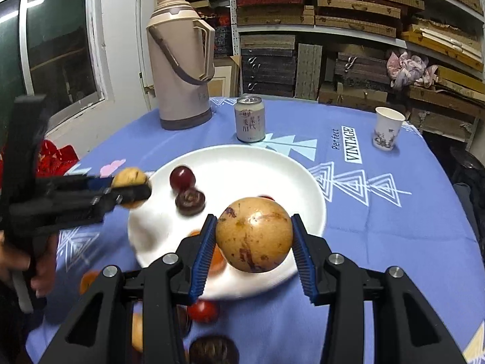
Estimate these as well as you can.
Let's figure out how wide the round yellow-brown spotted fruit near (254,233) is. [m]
My estimate is 0.040 metres.
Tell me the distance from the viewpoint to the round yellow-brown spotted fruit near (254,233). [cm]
About 9.5 centimetres.
